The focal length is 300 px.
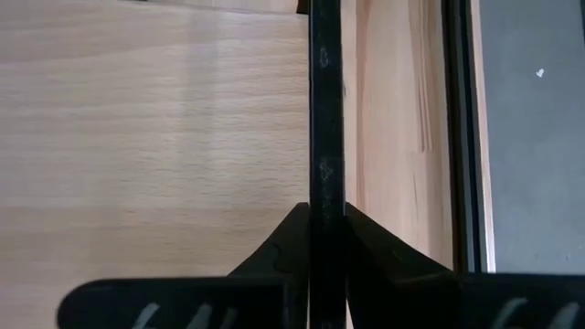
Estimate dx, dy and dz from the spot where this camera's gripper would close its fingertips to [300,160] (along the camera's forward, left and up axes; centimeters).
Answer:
(17.2, 0.9, 2.3)

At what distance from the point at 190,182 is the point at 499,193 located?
1.383 m

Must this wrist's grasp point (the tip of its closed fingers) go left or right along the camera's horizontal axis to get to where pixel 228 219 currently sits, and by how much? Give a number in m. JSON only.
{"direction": "left", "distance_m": 0.073}

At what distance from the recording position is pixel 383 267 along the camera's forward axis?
0.063 m

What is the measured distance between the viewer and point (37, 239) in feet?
0.800

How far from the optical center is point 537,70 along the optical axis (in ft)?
4.503

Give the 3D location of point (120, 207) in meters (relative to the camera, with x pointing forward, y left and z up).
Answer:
(0.254, 0.154, -0.037)

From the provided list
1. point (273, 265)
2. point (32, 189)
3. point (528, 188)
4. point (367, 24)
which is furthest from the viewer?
point (528, 188)

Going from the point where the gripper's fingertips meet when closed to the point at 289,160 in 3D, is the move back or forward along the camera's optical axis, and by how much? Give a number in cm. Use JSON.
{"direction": "forward", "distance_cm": 17.1}

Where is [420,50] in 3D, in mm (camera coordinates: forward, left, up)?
(311, -128, 120)

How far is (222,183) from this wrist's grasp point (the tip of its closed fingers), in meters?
0.180

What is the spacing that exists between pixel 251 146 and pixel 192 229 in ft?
0.300

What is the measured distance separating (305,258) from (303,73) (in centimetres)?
24.9

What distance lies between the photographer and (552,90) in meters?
1.368

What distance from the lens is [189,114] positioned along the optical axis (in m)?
0.274

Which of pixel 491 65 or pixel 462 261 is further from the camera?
pixel 491 65

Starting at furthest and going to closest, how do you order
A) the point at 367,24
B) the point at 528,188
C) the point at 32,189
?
the point at 528,188
the point at 367,24
the point at 32,189

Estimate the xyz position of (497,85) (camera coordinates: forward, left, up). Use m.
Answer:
(1.330, -0.904, 0.360)

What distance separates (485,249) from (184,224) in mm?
275

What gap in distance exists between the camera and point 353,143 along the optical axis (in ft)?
0.944

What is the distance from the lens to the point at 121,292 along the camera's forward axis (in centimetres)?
3.4

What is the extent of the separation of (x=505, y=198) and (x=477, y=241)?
1224 millimetres

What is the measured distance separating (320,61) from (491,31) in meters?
1.663

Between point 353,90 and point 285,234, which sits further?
point 353,90

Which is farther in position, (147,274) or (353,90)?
(353,90)

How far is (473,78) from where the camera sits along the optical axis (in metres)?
0.292

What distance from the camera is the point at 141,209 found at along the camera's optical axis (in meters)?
0.257
